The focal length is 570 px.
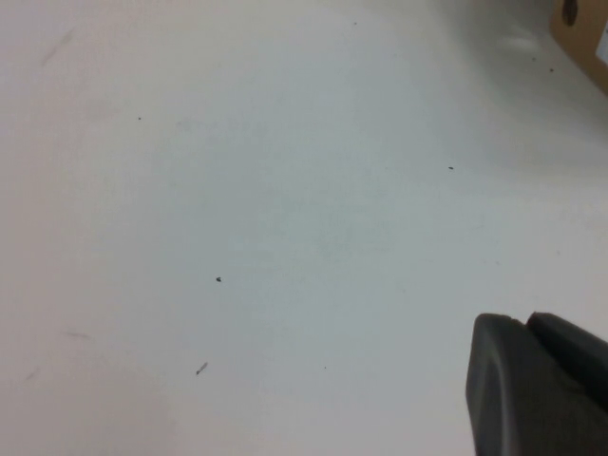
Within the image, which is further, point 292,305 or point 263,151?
point 263,151

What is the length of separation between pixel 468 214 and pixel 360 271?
0.270ft

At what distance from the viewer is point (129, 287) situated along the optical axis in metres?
0.275

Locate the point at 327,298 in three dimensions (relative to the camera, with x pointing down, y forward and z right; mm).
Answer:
(28, 277, 13)

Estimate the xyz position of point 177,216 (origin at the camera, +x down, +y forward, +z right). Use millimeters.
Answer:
(-14, 313, -67)

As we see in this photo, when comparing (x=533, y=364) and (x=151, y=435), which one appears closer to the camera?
(x=533, y=364)

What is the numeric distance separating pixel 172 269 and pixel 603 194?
0.260m

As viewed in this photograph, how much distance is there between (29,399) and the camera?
229 millimetres

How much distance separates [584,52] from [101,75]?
14.82 inches

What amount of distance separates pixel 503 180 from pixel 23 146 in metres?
0.292

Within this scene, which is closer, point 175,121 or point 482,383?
point 482,383

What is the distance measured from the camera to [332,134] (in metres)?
0.383

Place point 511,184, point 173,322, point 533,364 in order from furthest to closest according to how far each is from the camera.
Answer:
1. point 511,184
2. point 173,322
3. point 533,364

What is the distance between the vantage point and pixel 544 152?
382 millimetres

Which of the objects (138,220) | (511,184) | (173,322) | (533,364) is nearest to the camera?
(533,364)

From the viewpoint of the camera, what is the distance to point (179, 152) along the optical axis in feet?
1.170

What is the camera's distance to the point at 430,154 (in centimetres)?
37.3

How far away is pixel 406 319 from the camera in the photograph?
0.271 metres

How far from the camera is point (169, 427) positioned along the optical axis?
22.4 centimetres

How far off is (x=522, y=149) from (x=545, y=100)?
7.7cm

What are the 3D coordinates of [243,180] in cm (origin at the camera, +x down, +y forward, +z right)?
(-3.6, 34.1, -3.4)

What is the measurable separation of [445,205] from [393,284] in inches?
2.93

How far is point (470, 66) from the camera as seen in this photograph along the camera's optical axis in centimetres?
46.8
